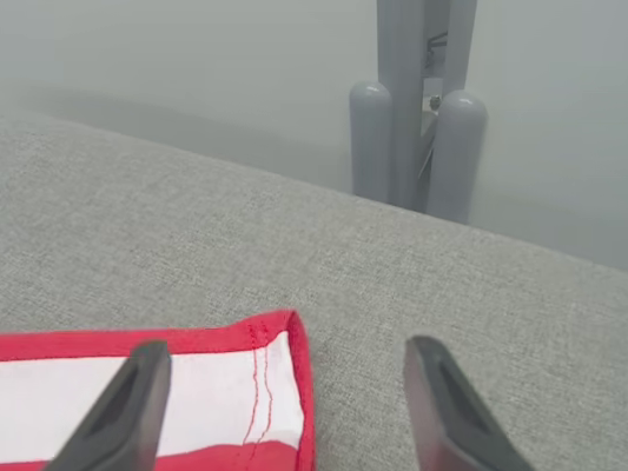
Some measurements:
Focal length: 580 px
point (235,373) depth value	0.21m
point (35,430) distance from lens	0.19m
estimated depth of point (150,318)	0.24m
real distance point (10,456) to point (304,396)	0.11m
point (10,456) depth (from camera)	0.19m
